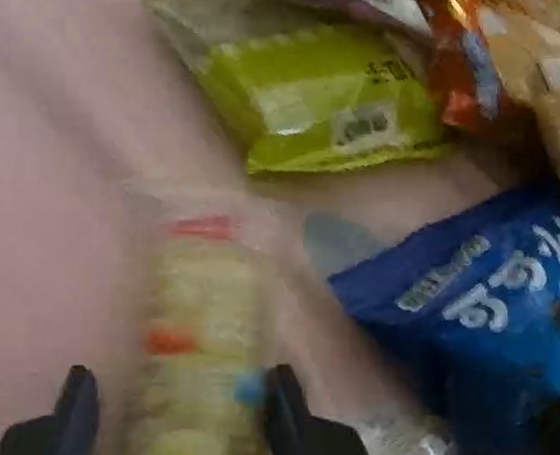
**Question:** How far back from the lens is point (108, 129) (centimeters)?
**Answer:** 15.5

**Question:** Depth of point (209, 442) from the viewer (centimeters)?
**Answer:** 10.4

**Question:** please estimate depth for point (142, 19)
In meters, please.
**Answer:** 0.182

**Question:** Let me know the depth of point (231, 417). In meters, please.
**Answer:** 0.109

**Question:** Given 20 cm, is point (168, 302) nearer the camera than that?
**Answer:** Yes

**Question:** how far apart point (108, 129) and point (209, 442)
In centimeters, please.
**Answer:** 9.8

